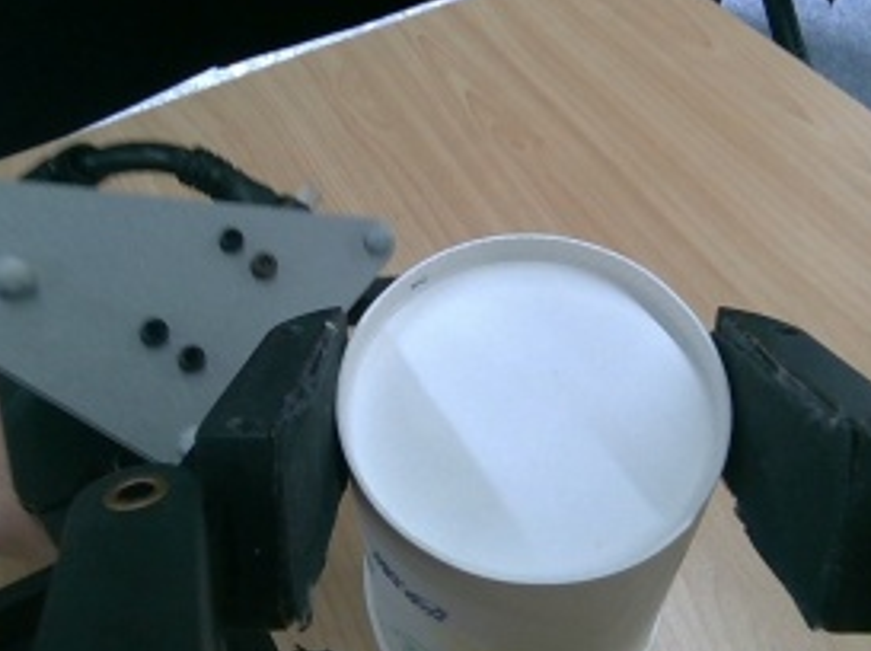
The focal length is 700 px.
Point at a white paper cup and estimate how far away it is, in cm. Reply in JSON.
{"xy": [537, 410], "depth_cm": 8.7}
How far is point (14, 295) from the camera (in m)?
0.104
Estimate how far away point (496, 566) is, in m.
0.075
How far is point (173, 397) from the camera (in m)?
0.114
